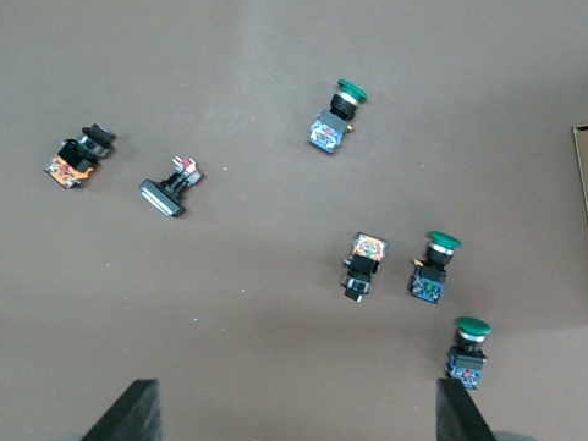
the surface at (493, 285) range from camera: 546 millimetres
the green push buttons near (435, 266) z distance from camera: 532 millimetres
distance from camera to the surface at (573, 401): 552 millimetres
